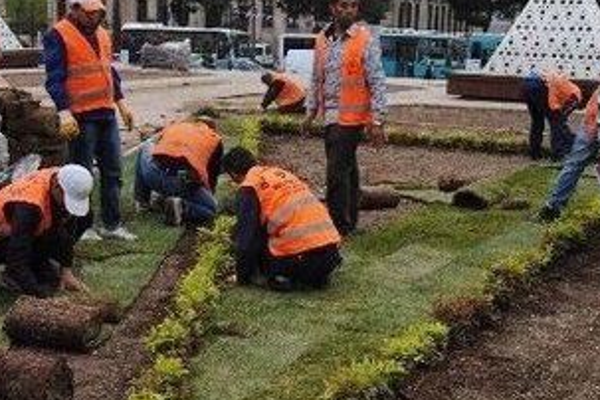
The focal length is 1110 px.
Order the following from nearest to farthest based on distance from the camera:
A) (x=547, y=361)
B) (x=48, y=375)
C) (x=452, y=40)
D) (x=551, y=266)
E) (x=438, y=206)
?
1. (x=48, y=375)
2. (x=547, y=361)
3. (x=551, y=266)
4. (x=438, y=206)
5. (x=452, y=40)

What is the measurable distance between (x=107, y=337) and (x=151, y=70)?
36.4m

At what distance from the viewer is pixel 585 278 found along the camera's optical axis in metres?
8.37

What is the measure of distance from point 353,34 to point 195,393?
4.09 m

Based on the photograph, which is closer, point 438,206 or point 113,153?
point 113,153

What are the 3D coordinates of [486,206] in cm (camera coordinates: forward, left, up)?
(1063, -178, -7)

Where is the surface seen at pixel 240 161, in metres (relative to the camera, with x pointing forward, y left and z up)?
(7.24, 0.39, 0.25)

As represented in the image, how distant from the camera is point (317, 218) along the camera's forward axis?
7.07 m

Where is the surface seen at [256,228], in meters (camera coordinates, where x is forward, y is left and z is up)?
(7.09, 0.28, -0.18)

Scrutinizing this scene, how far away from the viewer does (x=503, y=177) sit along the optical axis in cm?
1289

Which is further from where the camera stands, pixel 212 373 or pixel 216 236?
pixel 216 236

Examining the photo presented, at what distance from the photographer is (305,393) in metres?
5.34

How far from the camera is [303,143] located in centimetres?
1595

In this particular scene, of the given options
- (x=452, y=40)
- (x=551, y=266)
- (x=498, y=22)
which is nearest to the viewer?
(x=551, y=266)

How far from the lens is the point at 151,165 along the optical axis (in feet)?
31.4

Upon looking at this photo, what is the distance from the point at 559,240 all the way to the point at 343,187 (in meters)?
1.75

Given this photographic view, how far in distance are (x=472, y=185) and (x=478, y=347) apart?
4.61m

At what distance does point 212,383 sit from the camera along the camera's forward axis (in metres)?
5.53

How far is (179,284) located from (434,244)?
250cm

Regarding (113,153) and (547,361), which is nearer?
(547,361)

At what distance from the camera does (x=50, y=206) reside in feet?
22.0

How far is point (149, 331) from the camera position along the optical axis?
6.51 meters

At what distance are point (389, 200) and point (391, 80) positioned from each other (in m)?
31.9
